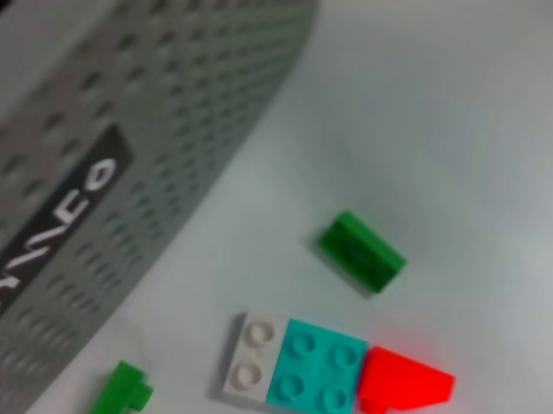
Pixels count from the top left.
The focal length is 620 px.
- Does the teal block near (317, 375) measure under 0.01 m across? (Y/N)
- N
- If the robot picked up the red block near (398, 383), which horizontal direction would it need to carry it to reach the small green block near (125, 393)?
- Left
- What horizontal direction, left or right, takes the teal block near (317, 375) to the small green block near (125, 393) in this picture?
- Left
